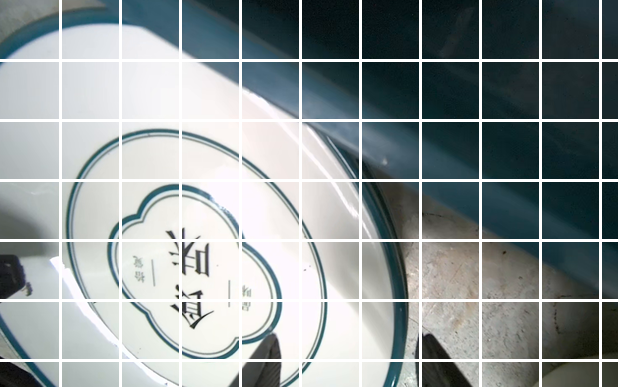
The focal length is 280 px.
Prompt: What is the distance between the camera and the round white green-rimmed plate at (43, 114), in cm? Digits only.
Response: 12.9

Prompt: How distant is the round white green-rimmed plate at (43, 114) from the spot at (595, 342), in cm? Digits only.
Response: 25.1

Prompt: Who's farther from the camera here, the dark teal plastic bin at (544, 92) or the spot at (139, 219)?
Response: spot at (139, 219)

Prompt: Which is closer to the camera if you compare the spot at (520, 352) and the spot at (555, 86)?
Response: spot at (555, 86)

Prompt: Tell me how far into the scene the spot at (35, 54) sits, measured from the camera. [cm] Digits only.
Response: 11.5

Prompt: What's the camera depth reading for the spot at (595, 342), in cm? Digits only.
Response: 11.1

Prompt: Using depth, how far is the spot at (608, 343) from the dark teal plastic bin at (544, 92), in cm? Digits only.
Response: 11.0

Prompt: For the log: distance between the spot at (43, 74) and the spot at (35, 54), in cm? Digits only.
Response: 0.7

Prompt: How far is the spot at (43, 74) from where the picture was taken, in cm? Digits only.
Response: 11.9

